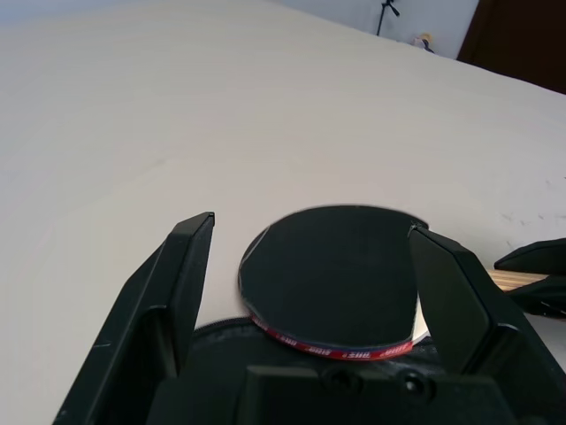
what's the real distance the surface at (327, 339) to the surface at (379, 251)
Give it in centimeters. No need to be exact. 10 centimeters.
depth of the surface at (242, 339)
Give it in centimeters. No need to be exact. 24 centimeters.
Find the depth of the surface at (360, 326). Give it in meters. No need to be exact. 0.24 meters.
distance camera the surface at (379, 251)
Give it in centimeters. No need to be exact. 30 centimeters.
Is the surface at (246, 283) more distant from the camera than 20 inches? Nope.
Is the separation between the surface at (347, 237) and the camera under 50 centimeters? Yep.
